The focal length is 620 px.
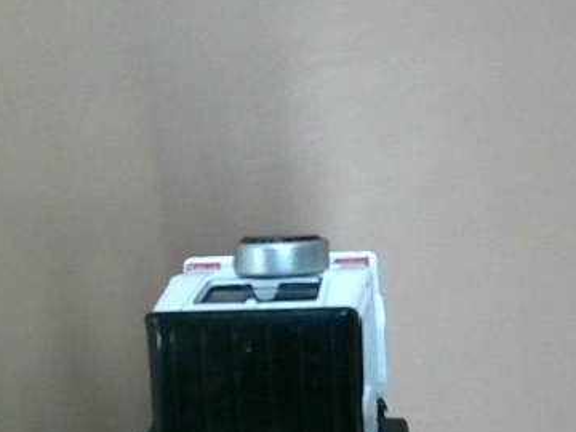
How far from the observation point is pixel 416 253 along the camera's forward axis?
0.845 ft

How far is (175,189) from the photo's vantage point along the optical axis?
0.842 ft

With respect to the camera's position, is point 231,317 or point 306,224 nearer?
point 231,317

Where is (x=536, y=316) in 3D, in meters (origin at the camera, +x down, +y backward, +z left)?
(0.043, -0.258, -0.107)

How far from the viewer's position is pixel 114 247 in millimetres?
257

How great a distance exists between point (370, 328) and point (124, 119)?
0.488ft

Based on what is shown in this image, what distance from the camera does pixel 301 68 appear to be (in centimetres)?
25.6

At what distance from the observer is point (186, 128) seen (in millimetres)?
256

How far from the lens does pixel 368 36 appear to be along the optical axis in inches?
10.09

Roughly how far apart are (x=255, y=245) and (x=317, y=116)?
0.398 ft

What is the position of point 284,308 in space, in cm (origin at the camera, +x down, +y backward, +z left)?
(1.9, -12.5, 0.1)

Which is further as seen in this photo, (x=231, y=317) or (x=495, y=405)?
(x=495, y=405)

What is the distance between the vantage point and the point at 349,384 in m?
0.12

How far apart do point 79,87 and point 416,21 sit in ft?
0.46

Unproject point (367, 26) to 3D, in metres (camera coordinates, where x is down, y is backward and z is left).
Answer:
(-0.079, -0.256, -0.033)

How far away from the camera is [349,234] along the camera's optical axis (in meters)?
0.26

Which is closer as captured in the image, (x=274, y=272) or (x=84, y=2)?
(x=274, y=272)

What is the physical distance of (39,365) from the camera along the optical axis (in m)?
0.26

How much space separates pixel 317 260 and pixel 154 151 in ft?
0.43

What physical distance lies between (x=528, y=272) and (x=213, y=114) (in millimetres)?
148

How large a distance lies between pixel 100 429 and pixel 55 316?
0.165 feet
